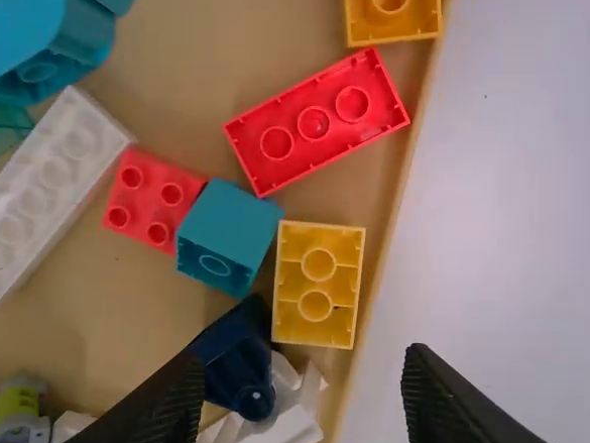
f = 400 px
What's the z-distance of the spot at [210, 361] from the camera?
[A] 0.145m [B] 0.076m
A
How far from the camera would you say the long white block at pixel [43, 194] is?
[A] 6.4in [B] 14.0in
A
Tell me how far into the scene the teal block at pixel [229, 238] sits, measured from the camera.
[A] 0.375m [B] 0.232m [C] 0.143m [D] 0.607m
C
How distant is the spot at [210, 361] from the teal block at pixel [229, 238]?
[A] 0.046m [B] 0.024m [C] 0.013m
A
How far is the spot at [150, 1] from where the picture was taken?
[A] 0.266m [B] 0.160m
B
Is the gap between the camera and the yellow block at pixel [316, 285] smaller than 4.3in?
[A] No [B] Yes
A
